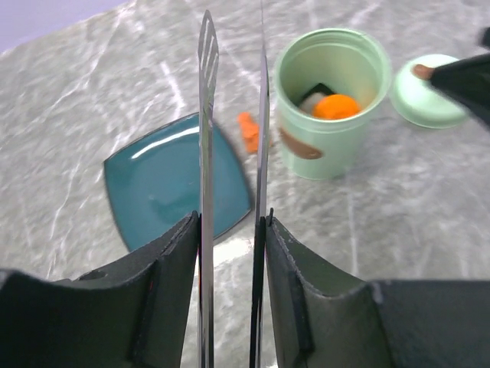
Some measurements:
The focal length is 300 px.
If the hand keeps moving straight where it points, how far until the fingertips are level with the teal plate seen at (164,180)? Approximately 7.5 inches
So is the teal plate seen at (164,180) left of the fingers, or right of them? Left
